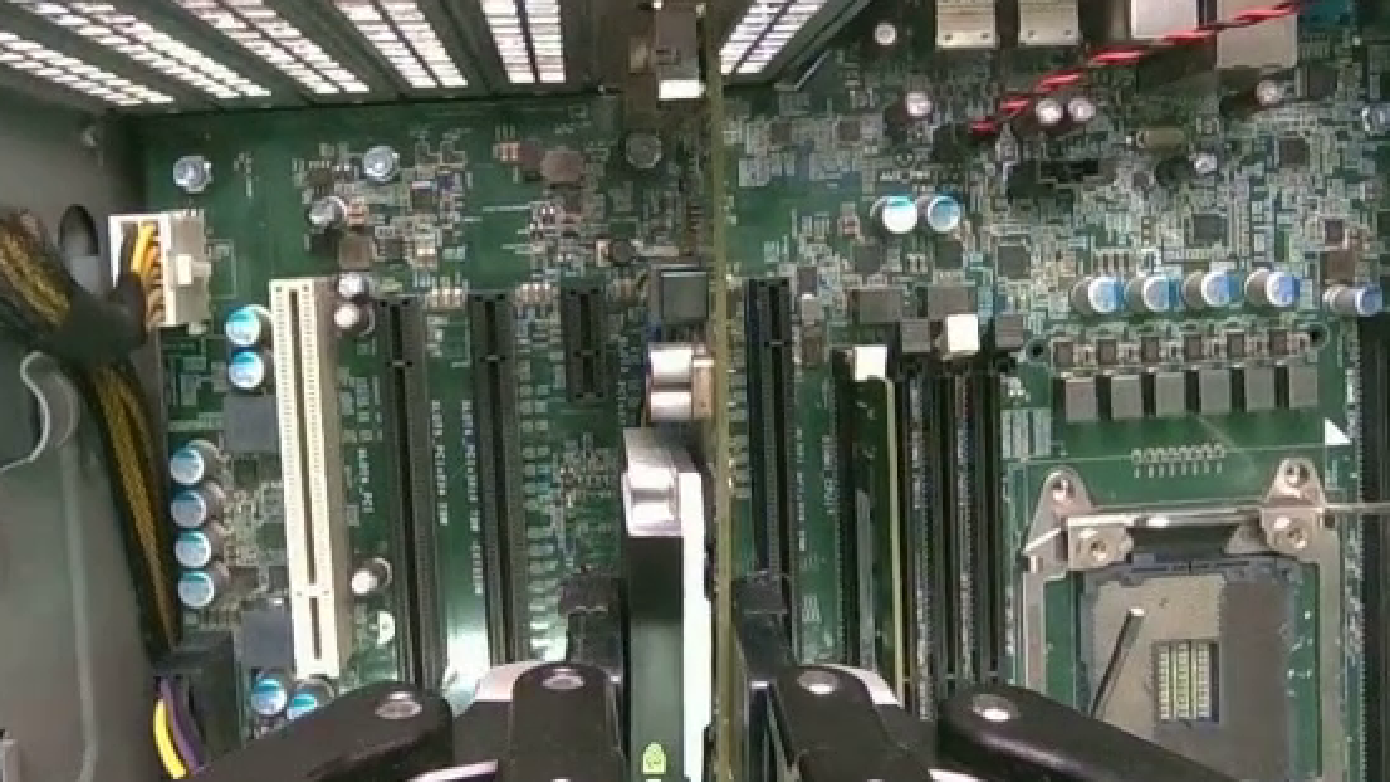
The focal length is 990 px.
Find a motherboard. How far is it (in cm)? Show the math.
Location: (1044, 446)
Endpoints: (167, 417), (1361, 417)
Size in the image = 1361 - 167 = 1194 px
Physical size: about 27.5 cm
Depth = focal length * physical size / size in the image = 990 * 27.5 / 1194 = 22.8 cm
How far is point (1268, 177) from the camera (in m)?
0.226
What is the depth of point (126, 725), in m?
0.209
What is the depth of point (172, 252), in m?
0.198
